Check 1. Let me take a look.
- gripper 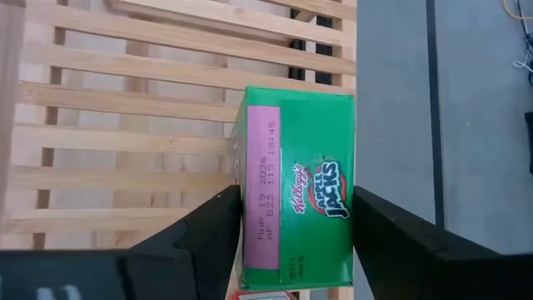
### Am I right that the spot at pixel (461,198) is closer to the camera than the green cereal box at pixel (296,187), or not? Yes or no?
no

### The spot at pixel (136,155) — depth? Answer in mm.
approx. 192 mm

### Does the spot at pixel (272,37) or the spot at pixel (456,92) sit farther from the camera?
the spot at pixel (456,92)

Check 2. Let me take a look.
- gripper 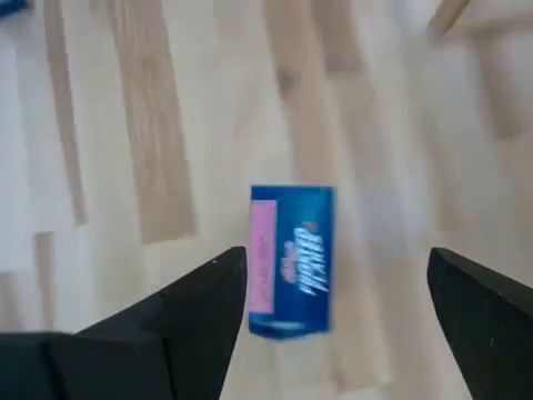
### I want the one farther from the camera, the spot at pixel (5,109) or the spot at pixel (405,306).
the spot at pixel (5,109)

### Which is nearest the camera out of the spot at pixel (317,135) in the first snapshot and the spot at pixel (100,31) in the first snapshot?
the spot at pixel (317,135) in the first snapshot

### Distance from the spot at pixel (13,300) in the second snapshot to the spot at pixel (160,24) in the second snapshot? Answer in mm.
approx. 232 mm

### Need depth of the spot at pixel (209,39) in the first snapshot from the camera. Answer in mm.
approx. 205 mm

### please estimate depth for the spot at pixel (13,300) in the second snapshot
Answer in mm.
approx. 267 mm

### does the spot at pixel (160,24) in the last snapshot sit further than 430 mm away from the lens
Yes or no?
no

